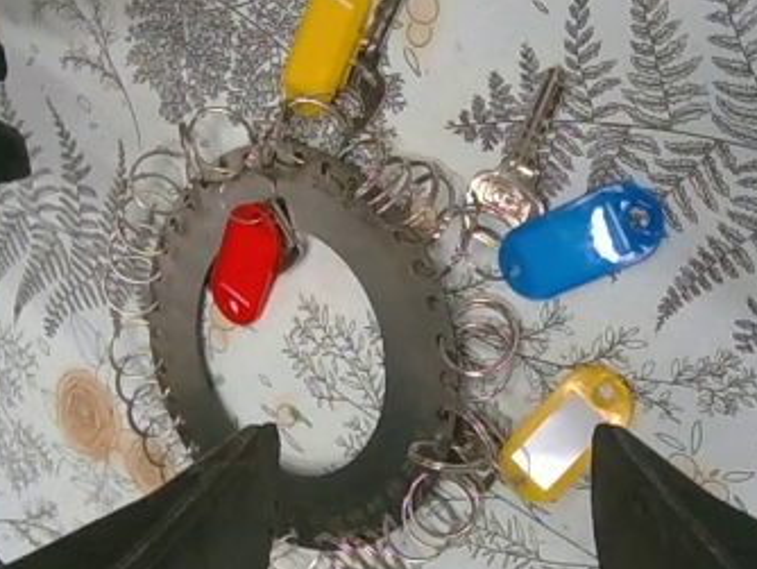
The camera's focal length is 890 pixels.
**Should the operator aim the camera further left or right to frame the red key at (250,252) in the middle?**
Left.

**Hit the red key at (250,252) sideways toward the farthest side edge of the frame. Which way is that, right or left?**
Right.

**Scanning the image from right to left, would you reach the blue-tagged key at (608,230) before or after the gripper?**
Before.

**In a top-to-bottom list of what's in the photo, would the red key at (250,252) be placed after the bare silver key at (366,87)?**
Yes.

